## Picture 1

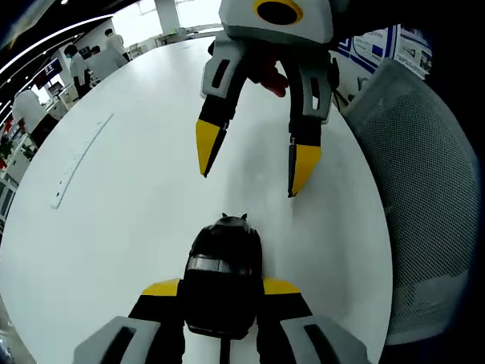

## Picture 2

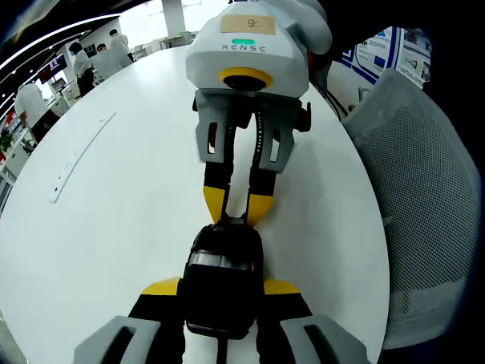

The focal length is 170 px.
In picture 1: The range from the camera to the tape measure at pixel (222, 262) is 3.1in.
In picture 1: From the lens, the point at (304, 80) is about 4.3in away.
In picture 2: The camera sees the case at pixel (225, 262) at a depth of 3.1in.
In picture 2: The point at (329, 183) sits 8.5in from the camera.
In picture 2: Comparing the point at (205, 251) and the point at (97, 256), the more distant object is the point at (97, 256).
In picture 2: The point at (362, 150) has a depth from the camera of 10.7in.
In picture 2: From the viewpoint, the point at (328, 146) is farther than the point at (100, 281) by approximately 5.5in.
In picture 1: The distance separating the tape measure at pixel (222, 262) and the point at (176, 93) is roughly 16.7in.
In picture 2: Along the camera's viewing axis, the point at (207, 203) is 6.3in out.
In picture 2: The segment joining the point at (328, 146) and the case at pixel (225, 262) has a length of 10.4in.
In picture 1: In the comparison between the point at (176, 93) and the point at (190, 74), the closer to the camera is the point at (176, 93).
